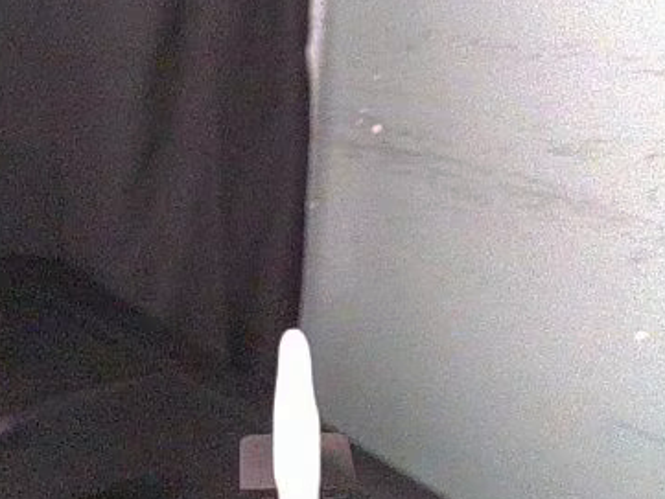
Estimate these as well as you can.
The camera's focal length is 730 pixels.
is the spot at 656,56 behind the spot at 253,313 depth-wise No
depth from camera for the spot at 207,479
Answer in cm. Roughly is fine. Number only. 48
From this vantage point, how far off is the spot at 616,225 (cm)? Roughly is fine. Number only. 70
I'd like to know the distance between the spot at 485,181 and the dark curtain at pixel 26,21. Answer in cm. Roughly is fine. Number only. 52
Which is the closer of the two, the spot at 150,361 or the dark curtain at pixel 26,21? spot at 150,361
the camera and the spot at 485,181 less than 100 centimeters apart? Yes
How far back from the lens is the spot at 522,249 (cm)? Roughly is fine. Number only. 77
